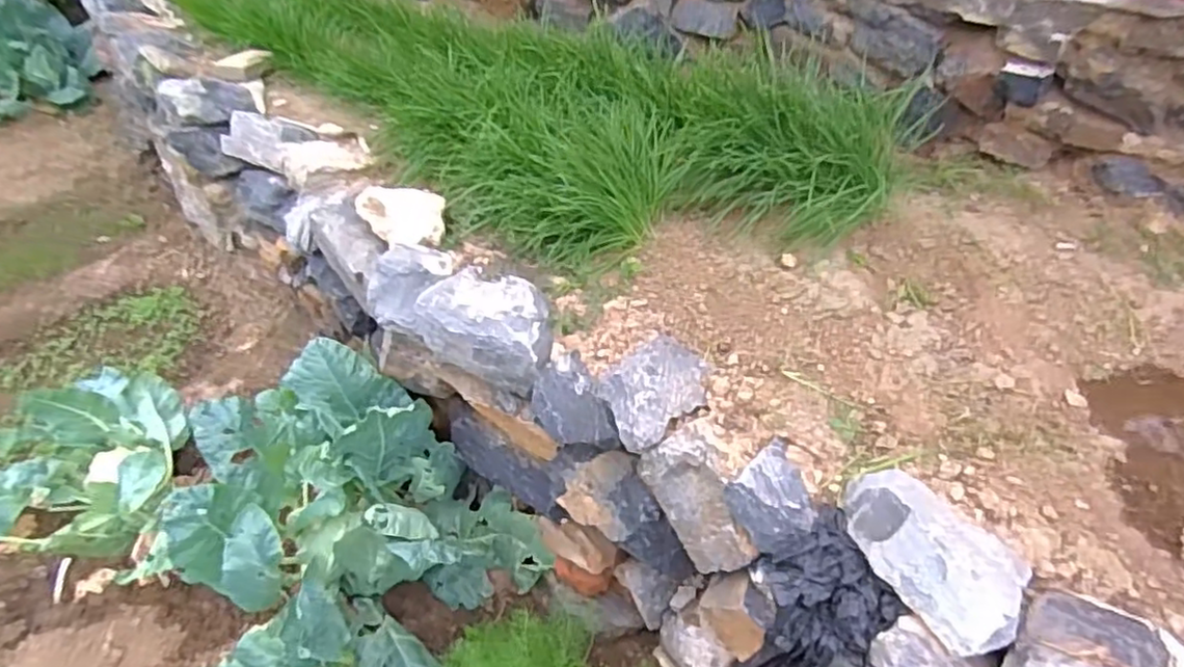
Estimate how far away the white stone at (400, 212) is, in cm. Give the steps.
Endpoints: (354, 205), (445, 207)
True size ≈ 18.7 cm
Size in the image = √((445 - 354)² + (207 - 205)²) = 91 px
Focal length ≈ 690 px
Distance = focal length × true size / size in the image = 690 × 18.7 / 91 = 141.8 cm
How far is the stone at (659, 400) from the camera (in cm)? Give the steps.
Endpoints: (618, 435), (705, 363)
True size ≈ 17.5 cm
Size in the image = √((705 - 618)² + (435 - 363)²) = 113 px
Distance = focal length × true size / size in the image = 690 × 17.5 / 113 = 106.9 cm
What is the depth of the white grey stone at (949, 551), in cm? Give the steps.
Endpoints: (856, 479), (1015, 638)
True size ≈ 26.4 cm
Size in the image = √((1015 - 856)² + (638 - 479)²) = 225 px
Distance = focal length × true size / size in the image = 690 × 26.4 / 225 = 81.0 cm
